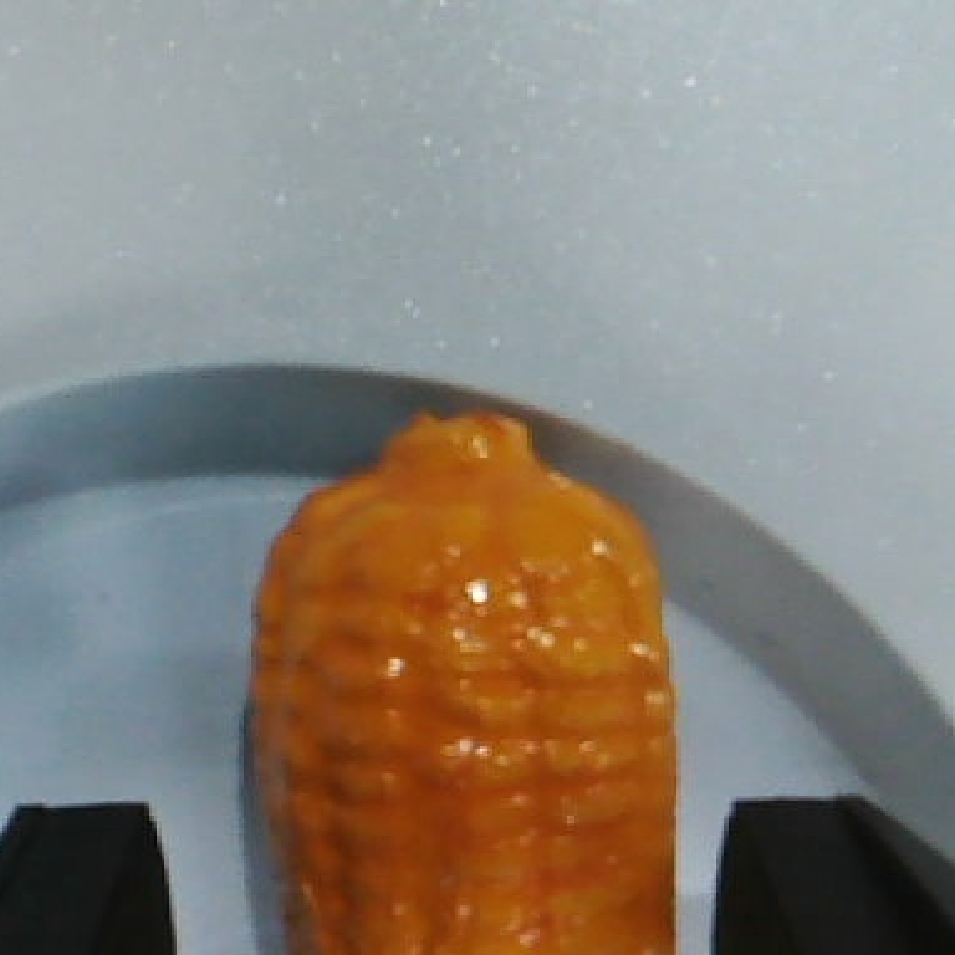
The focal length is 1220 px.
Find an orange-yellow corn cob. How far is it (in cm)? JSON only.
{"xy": [466, 697], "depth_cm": 11.6}
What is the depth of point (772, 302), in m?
0.157
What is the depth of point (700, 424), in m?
0.158
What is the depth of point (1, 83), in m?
0.153
